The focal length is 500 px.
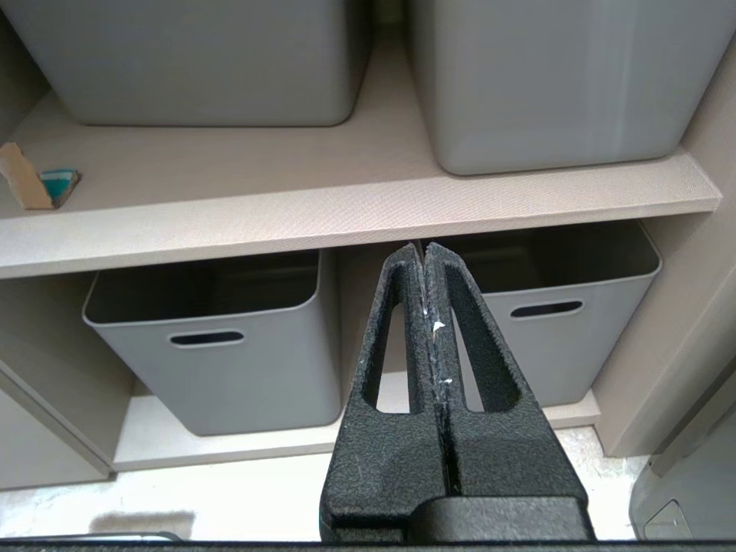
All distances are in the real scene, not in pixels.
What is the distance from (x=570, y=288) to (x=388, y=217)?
0.740 feet

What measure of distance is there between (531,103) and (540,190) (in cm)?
8.1

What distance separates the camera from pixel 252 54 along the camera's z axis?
1.533ft

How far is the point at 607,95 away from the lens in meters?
0.388

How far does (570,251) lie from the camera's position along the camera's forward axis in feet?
2.358

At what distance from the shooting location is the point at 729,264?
1.402ft

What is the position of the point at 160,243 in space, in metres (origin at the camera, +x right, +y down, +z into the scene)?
(-0.180, -0.028, 0.428)

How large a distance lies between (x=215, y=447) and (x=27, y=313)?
0.318 metres

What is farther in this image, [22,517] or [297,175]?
[22,517]

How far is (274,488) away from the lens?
0.714 metres

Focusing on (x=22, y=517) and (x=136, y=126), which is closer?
(x=136, y=126)

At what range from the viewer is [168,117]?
0.537 meters

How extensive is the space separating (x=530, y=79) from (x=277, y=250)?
251 millimetres

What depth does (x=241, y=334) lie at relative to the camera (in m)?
0.540

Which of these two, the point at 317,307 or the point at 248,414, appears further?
the point at 248,414

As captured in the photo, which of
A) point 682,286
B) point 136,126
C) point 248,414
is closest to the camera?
point 682,286

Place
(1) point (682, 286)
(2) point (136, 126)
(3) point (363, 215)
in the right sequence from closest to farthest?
1. (3) point (363, 215)
2. (1) point (682, 286)
3. (2) point (136, 126)

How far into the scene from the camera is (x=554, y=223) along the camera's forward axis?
1.405ft

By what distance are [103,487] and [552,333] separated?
26.83 inches

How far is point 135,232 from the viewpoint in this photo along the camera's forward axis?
0.439 meters

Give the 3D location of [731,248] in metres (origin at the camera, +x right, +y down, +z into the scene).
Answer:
(0.326, -0.024, 0.422)

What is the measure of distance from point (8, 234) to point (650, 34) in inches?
22.16

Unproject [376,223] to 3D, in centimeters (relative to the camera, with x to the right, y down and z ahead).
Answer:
(0.8, -4.6, 42.6)
